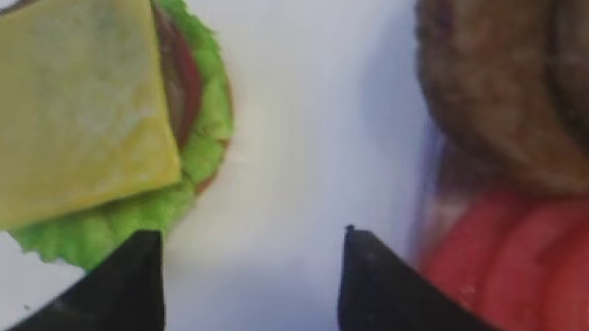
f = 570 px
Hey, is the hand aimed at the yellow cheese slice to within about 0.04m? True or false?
False.
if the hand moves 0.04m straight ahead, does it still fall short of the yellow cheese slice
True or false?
True.
